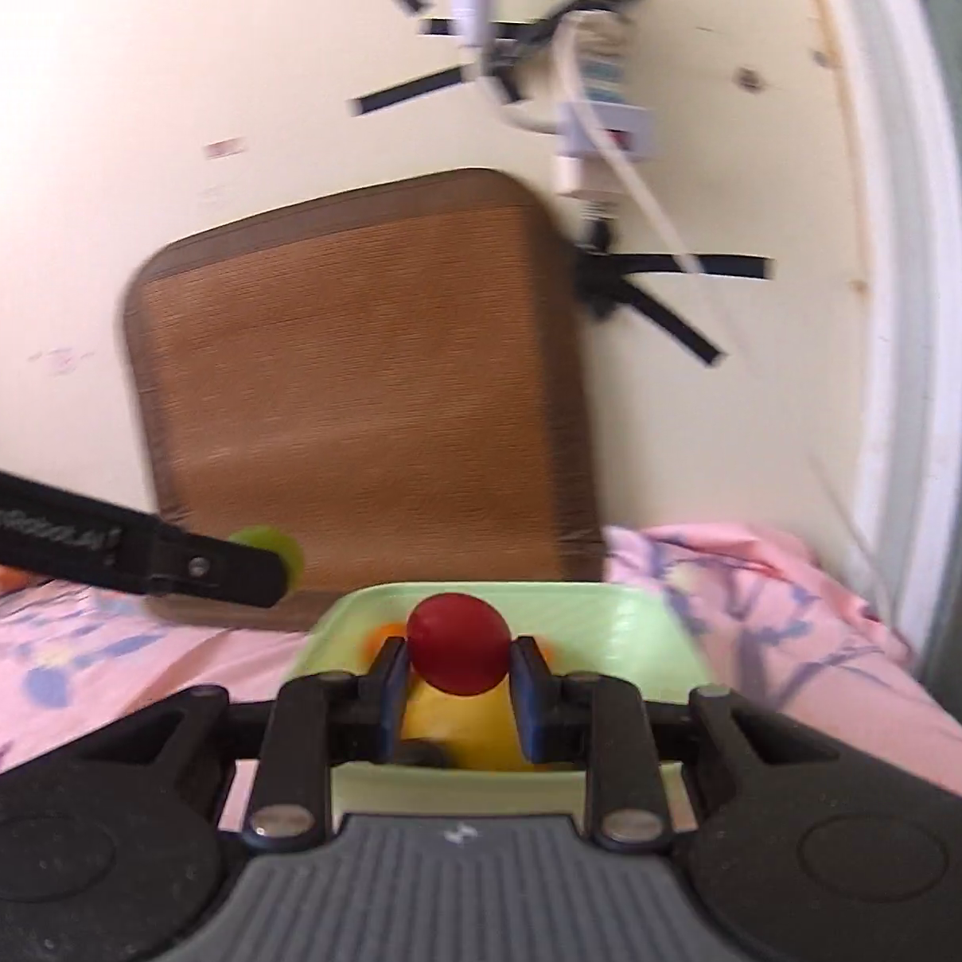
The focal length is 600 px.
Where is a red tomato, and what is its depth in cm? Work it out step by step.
Location: (457, 644)
Edge pixels: (453, 695), (461, 593)
Size in the image = √((461 - 453)² + (695 - 593)²) = 102 px
Real size ≈ 2.6 cm
Distance from the camera = focal length · real size / size in the image = 600 · 2.6 / 102 = 15.3 cm
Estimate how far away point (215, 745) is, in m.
0.080
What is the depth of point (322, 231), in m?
0.421
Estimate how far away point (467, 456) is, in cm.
44.6
